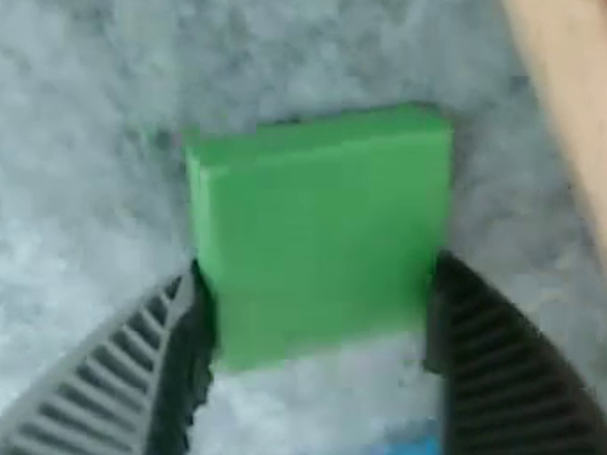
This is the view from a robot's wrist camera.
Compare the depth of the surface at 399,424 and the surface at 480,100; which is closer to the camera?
Should be the surface at 480,100.
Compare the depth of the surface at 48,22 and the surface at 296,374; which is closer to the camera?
Should be the surface at 48,22.
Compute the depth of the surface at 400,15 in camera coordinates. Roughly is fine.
Looks like 96 millimeters.
